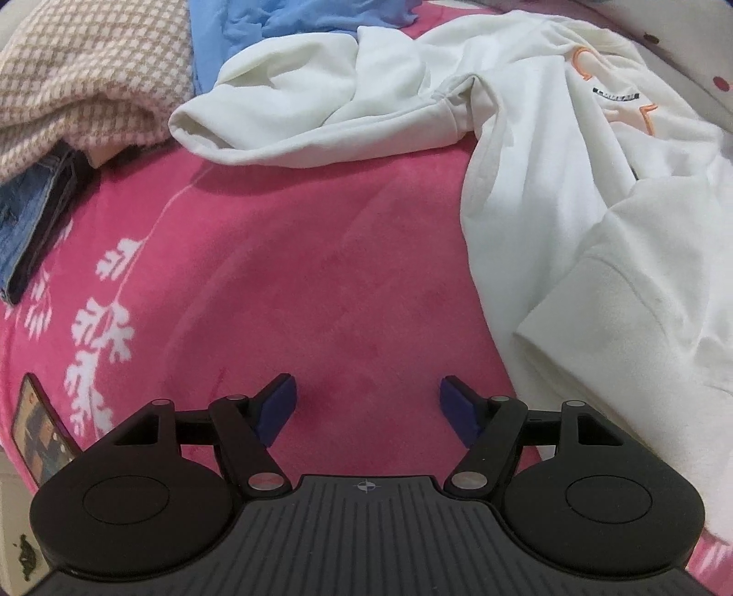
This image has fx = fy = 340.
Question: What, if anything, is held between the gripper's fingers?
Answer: Nothing is held; the gripper's fingers are open and empty.

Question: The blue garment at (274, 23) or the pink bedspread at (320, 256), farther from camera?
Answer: The blue garment.

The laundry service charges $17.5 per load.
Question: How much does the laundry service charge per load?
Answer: The laundry service charges $17.5 per load.

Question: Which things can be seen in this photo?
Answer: In view are a white long-sleeved top, a pink cloth with a pale leafy print, a blue cloth, a piece of denim, a checkered textile, a flat dark-edged object and a black gripper.

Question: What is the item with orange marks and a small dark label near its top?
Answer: It is a white long-sleeved top, like a sweatshirt.

